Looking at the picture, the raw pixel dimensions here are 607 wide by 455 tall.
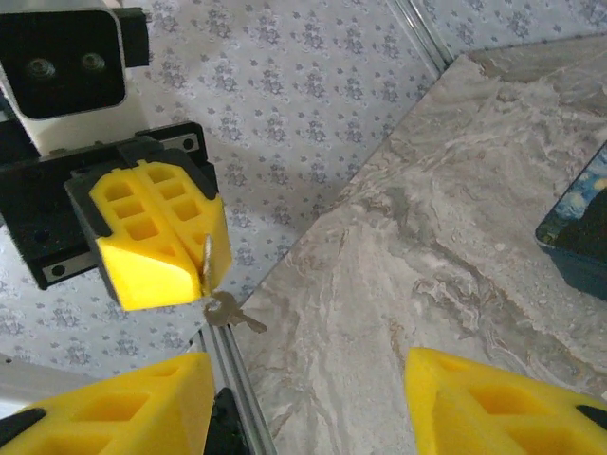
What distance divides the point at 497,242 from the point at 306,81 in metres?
0.469

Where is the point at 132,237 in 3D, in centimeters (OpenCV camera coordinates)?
(-6.4, 0.4, 13.7)

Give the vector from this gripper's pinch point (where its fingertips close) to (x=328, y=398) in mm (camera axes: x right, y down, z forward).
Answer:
(28, 175, 361)

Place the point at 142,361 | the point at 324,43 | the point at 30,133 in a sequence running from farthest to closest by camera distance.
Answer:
the point at 142,361, the point at 324,43, the point at 30,133

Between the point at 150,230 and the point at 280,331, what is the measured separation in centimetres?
48.8

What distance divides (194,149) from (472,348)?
32.8cm

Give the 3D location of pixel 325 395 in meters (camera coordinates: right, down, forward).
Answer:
(0.026, 0.209, 0.460)

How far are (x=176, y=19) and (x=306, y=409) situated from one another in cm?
62.6

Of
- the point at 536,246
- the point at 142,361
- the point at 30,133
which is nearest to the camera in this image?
the point at 30,133

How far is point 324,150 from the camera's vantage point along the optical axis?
77.1 centimetres

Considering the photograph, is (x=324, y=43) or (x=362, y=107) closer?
(x=324, y=43)

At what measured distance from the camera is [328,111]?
0.747 m

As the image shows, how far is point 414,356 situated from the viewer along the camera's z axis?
0.284 ft

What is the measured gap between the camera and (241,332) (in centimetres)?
67.4

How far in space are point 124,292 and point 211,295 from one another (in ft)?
0.112

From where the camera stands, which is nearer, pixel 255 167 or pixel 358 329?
pixel 358 329

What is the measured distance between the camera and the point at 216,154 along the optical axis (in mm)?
691

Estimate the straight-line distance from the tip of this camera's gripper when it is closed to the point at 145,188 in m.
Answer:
0.104

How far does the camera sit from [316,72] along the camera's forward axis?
2.342ft

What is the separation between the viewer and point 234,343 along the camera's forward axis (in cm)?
66.8

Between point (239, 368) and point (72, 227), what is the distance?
49.9 centimetres

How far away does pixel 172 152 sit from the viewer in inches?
6.78

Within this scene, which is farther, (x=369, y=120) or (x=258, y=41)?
(x=369, y=120)

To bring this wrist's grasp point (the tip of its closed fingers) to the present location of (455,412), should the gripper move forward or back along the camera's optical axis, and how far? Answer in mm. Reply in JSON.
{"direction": "back", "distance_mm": 29}

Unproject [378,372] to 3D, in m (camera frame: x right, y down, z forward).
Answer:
(0.086, 0.168, 0.429)

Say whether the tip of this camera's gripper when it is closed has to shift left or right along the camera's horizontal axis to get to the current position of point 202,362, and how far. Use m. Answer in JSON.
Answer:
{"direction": "left", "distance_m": 0.025}

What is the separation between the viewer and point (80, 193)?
0.474ft
